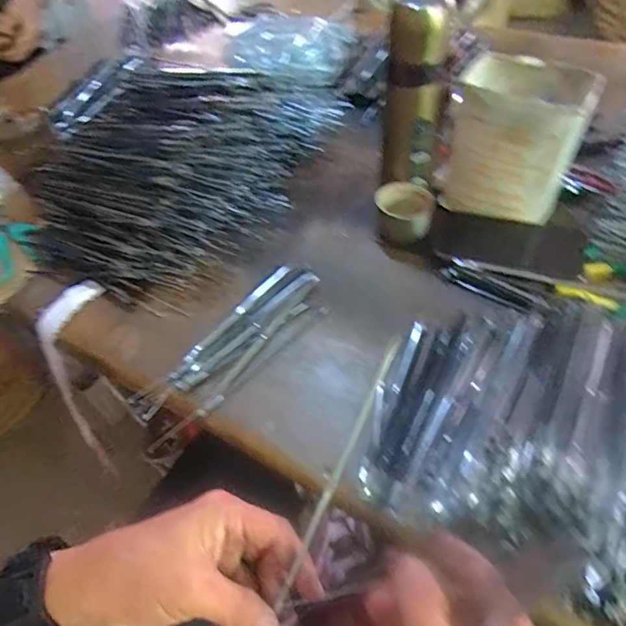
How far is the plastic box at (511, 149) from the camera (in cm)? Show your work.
Opposite edges: (535, 58), (506, 220)
True size ~ 18.1 cm
Size in pixels = sqrt((535 - 506)**2 + (220 - 58)**2) = 165 px
Focal length ~ 480 px
Distance from the camera = focal length * true size / size in pixels = 480 * 18.1 / 165 = 52.7 cm
